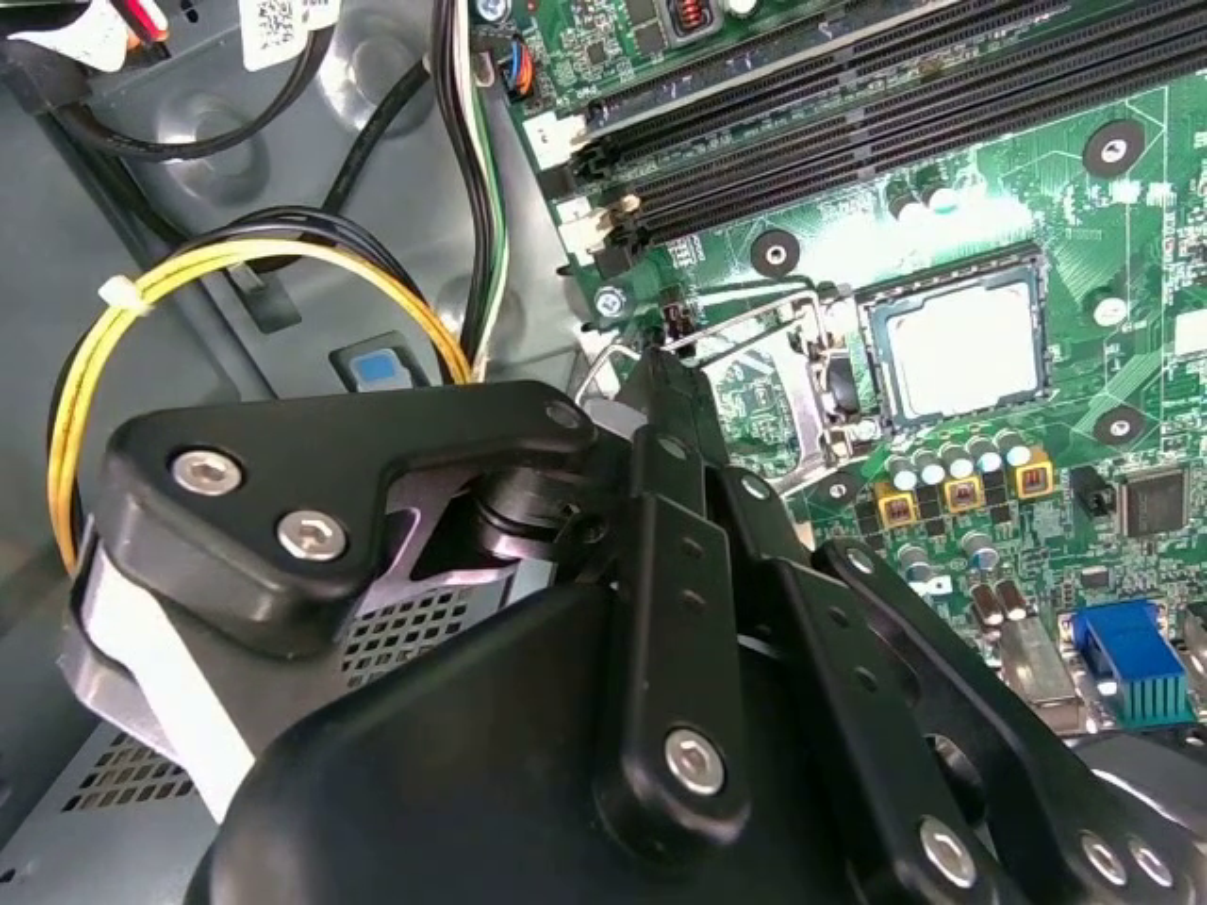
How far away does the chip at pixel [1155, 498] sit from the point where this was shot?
about 21 centimetres
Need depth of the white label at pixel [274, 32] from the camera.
about 10 centimetres
